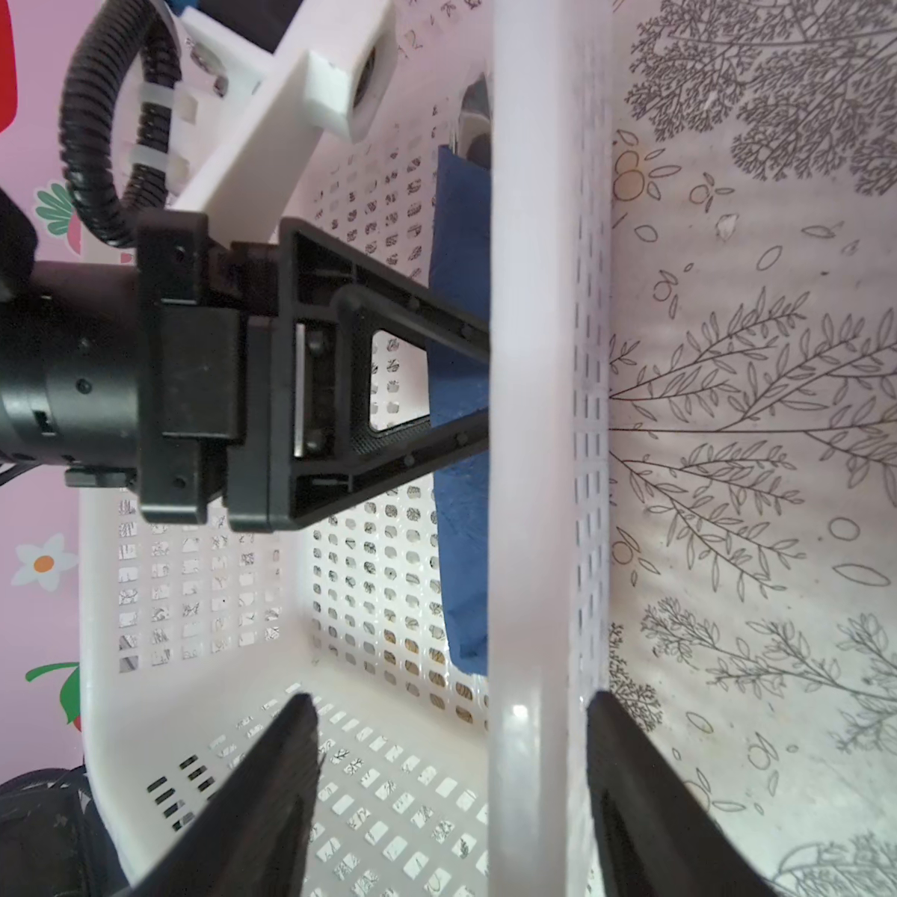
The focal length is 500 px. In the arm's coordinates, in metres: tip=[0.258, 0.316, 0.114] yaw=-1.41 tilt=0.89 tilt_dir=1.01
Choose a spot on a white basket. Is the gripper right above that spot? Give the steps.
White basket: at (223, 621)
Where the gripper would land: (651, 617)
Error right in the image ≈ -0.218 m
Error up in the image ≈ -0.030 m
Image right, in the arm's axes = (cos(yaw), sin(yaw)) = (cos(-1.41), sin(-1.41)) = (0.160, -0.987)
Image up, in the arm's axes = (-sin(yaw), cos(yaw)) = (0.987, 0.160)
Move = error right × image right + error up × image up = -0.218 × (0.160, -0.987) + (-0.030) × (0.987, 0.160) = (-0.064, 0.210) m
Goal = tip + move = (0.258, 0.316) + (-0.064, 0.210) = (0.194, 0.526) m
Distance to move = √((-0.064)² + 0.210²) = 0.220 m
Lined up (within 0.02 m)? 0.220 ≥ 0.02, so no
